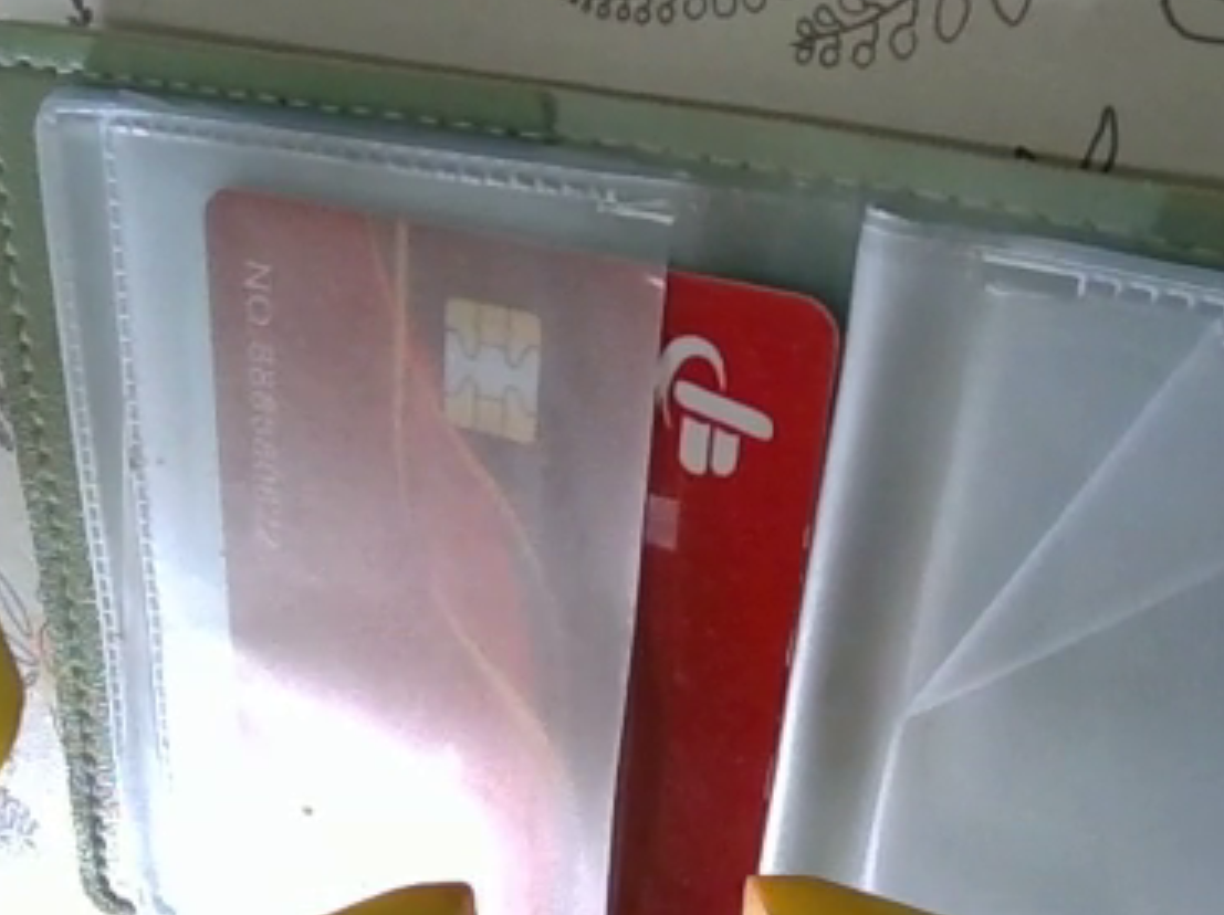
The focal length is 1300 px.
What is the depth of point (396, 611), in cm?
11.6
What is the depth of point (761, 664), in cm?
10.1
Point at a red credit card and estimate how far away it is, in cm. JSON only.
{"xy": [744, 349], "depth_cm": 9.2}
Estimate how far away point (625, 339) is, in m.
0.096
